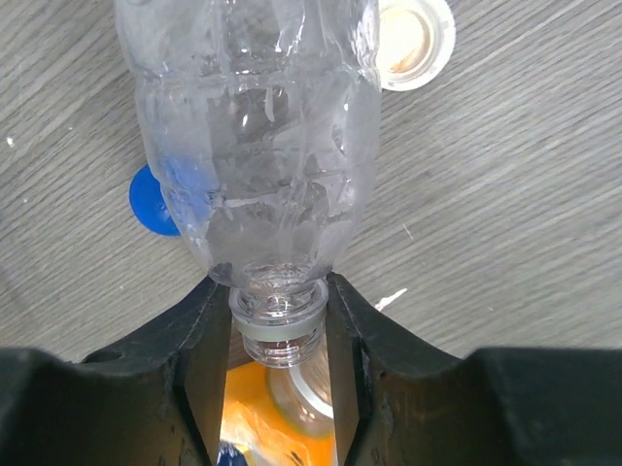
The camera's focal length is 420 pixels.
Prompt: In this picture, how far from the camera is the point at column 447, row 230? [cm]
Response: 16.9 cm

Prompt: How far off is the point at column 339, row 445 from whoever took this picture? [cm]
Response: 10.7 cm

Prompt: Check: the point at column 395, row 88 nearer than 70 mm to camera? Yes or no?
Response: no

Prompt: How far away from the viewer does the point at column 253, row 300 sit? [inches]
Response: 4.8 in

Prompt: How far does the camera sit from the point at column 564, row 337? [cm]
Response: 18.7 cm

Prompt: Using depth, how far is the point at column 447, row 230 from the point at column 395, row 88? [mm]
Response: 61 mm

